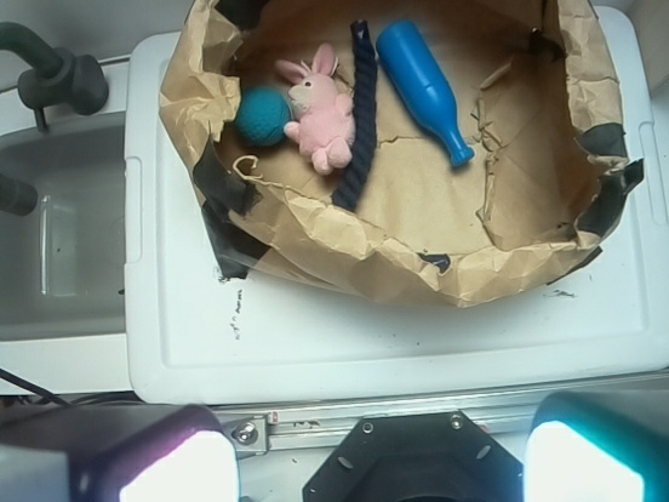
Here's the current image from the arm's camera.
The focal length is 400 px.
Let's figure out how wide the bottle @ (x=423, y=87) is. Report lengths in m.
Just about 0.034 m.
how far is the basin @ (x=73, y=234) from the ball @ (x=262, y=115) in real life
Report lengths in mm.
The distance is about 196 mm.
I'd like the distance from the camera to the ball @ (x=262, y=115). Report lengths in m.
The ball @ (x=262, y=115) sits about 0.267 m away.
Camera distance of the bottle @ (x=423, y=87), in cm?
Around 27.7 cm.
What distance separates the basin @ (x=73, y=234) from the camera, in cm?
Somewhere near 31.9 cm.
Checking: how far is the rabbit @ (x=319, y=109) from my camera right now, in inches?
10.5 in from the camera.
